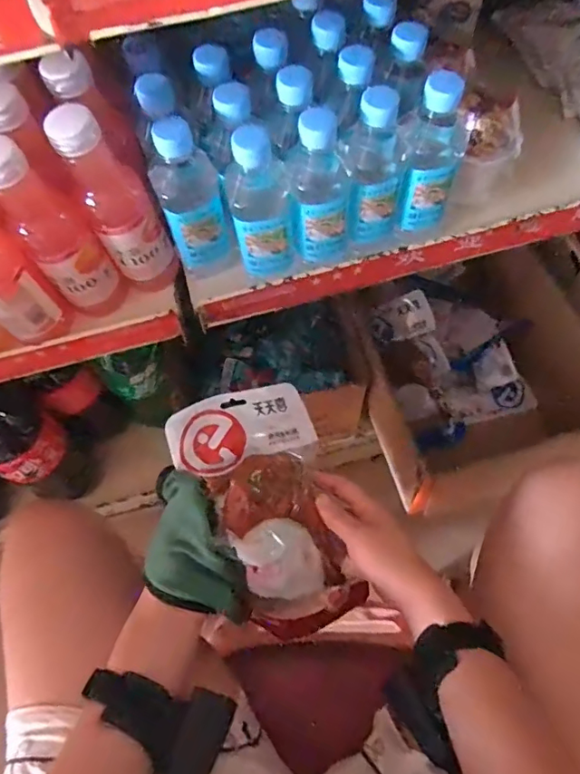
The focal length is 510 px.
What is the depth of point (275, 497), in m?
0.43
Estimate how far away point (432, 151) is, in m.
0.46
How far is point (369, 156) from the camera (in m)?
0.46
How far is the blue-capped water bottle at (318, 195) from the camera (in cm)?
48.1
